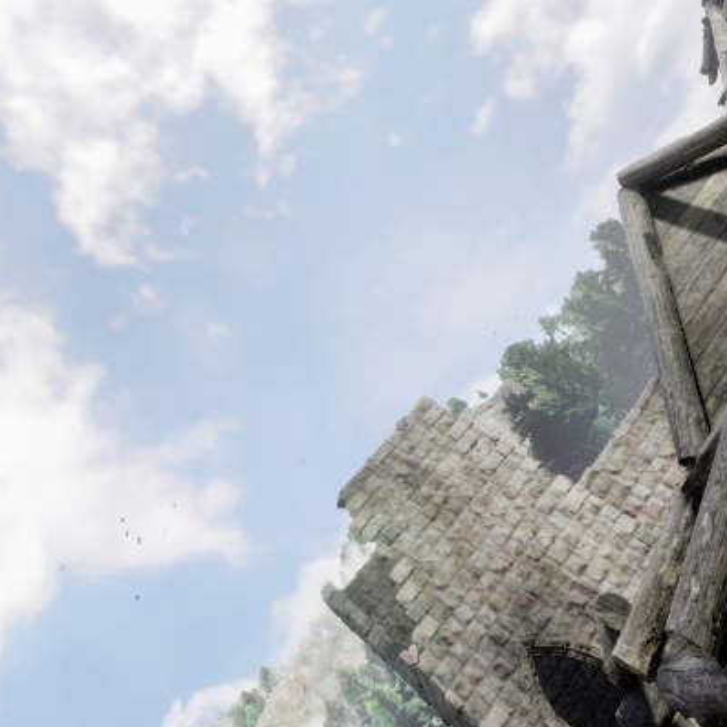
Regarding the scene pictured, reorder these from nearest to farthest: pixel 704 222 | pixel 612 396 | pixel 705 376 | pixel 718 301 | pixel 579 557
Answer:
pixel 705 376
pixel 718 301
pixel 704 222
pixel 579 557
pixel 612 396

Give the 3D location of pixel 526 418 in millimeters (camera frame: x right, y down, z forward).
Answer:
(14404, 4718, 56943)

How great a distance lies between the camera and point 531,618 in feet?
47.9

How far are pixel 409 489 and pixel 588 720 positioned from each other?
8.19 m

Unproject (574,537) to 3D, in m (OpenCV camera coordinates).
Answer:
(4.96, 4.13, 15.53)

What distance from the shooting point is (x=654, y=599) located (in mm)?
7711

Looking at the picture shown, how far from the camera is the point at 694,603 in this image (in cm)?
565

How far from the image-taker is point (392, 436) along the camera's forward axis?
58.3 feet

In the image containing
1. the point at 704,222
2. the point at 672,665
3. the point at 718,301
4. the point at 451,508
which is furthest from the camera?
the point at 451,508

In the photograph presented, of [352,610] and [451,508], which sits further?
[352,610]

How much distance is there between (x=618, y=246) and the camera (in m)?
68.6

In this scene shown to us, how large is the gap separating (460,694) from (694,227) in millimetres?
10650

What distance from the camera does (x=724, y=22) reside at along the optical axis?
765 inches

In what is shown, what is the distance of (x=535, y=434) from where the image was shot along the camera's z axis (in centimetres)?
5371

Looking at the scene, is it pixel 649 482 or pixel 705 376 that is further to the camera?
pixel 649 482

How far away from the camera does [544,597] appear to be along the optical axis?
48.6 ft

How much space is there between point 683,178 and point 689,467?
18.4 feet

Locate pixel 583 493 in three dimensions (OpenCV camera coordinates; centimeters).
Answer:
(538, 318, 1607)

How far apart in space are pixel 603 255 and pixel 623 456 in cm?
5653

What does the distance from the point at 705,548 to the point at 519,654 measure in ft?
31.5

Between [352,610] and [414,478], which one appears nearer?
[414,478]

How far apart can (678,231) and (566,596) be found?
8.60 m

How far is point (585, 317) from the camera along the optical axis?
267 feet
